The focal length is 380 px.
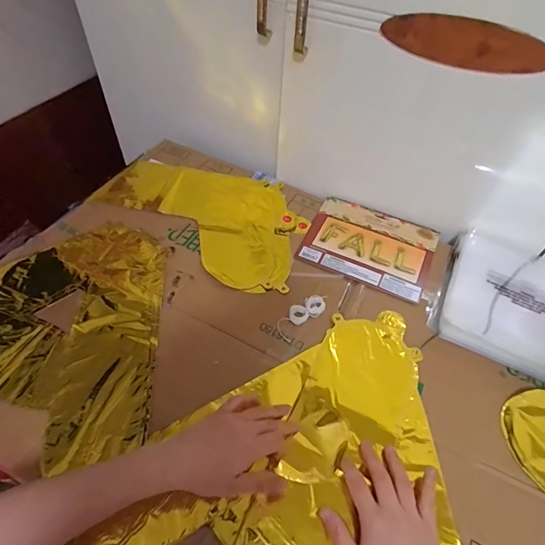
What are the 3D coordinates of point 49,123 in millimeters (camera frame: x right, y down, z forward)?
(-514, -343, 887)

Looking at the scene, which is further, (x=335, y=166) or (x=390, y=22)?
(x=335, y=166)

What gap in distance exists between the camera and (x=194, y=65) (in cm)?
74.9

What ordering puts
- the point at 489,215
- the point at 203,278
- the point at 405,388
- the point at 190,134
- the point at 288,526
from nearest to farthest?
1. the point at 288,526
2. the point at 405,388
3. the point at 203,278
4. the point at 489,215
5. the point at 190,134

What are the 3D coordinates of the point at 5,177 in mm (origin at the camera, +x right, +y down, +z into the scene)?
(-599, -213, 856)

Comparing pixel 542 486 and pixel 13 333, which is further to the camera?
pixel 13 333

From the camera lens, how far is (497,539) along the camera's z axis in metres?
0.379

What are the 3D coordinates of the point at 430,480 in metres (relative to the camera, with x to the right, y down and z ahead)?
(0.165, 0.218, 0.393)

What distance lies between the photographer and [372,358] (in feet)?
1.598

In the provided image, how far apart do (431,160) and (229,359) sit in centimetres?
46.8

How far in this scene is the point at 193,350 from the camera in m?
0.489

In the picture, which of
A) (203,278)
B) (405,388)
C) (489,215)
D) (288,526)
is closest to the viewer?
(288,526)

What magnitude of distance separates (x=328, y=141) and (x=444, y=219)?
0.245 metres

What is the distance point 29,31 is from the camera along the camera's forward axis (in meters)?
0.894

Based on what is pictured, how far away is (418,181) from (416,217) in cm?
6.5

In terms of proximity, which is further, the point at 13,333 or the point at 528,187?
the point at 528,187

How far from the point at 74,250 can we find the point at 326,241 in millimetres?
396

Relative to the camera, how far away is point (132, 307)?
0.528 metres

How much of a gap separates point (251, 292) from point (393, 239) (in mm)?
255

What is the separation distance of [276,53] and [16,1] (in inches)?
25.42

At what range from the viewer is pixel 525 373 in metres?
0.497

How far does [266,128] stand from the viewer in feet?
2.278

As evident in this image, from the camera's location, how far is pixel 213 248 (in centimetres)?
59.7
